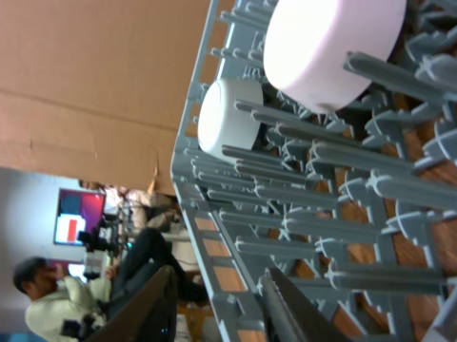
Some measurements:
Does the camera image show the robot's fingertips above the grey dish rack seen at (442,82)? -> no
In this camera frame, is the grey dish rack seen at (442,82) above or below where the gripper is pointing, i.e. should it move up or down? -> up
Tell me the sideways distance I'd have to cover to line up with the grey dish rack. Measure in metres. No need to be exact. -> 0.09 m right
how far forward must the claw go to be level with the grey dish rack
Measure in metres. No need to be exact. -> approx. 0.06 m
